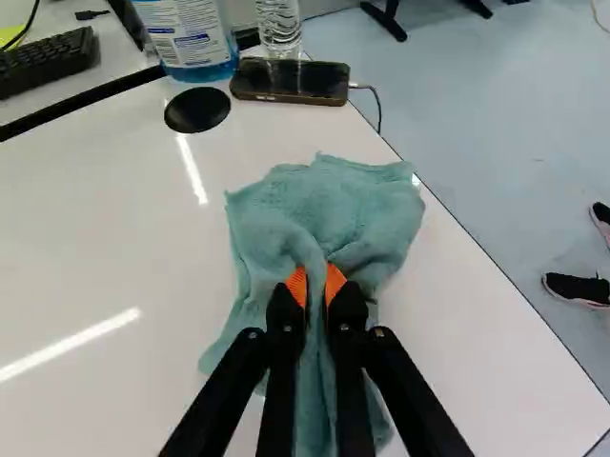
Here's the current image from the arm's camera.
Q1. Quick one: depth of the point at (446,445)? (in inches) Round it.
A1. About 3 in

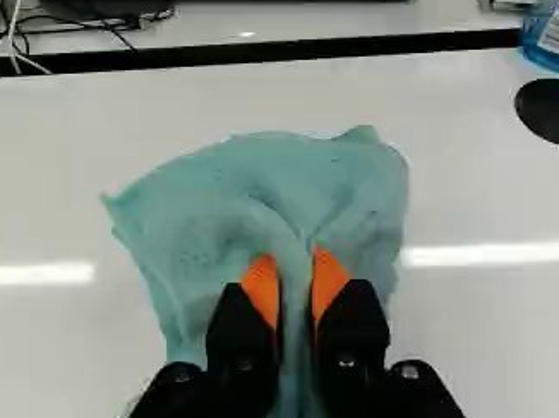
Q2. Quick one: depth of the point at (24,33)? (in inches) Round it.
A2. About 18 in

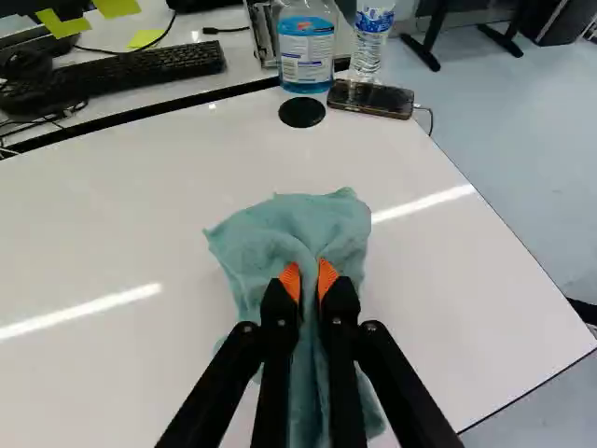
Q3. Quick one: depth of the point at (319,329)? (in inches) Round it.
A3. About 5 in

